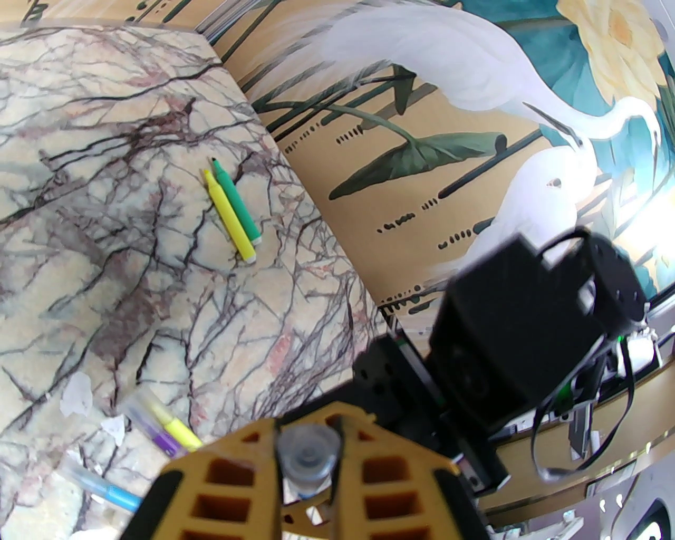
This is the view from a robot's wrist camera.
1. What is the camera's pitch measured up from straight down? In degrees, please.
65
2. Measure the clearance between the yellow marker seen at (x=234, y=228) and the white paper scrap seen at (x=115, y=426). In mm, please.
230
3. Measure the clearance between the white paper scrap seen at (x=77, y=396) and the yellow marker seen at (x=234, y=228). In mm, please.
231
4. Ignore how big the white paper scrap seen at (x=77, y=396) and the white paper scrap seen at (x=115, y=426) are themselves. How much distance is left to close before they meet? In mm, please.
12
